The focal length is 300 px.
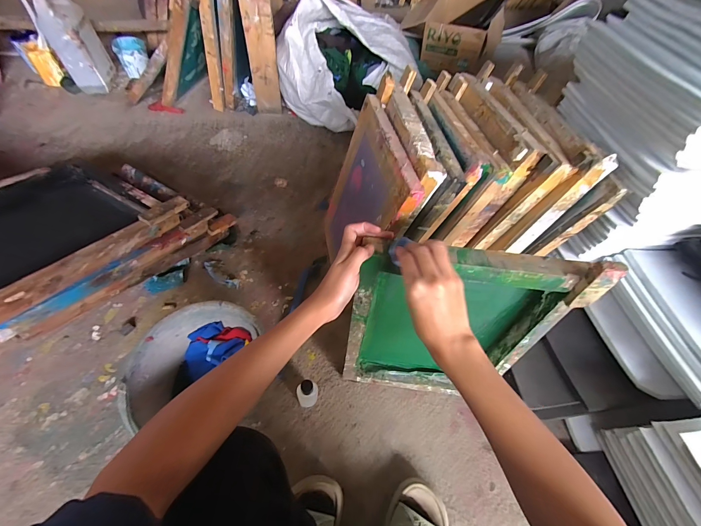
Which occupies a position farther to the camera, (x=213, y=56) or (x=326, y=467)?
(x=213, y=56)

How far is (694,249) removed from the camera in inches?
22.87

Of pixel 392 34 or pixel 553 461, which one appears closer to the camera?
pixel 553 461

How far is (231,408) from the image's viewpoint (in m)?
0.277

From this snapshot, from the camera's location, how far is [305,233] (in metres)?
0.916

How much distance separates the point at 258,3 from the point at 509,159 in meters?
0.965

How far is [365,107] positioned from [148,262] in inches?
23.14

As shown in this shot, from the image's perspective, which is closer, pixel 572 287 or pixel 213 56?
pixel 572 287

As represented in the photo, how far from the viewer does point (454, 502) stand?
574mm

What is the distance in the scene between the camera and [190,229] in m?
0.742

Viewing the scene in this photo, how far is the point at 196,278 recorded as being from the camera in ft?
2.617

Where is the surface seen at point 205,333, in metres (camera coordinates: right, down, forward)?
(-0.300, 0.145, 0.625)

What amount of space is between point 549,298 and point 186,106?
1.451 meters

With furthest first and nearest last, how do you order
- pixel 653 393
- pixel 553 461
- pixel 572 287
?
pixel 653 393 > pixel 572 287 > pixel 553 461

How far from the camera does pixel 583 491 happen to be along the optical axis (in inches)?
9.64

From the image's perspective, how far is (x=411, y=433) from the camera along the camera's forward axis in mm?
630

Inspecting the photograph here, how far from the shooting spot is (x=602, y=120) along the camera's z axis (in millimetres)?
534

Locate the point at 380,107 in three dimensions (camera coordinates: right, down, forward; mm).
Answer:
(62, -317, 620)

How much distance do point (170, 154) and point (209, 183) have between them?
22.8 centimetres

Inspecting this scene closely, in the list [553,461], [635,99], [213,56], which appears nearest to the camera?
[553,461]

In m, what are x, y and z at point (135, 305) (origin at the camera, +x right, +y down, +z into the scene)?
(-0.531, 0.106, 0.751)

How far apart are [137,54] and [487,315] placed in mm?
1713

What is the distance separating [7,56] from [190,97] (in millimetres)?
834
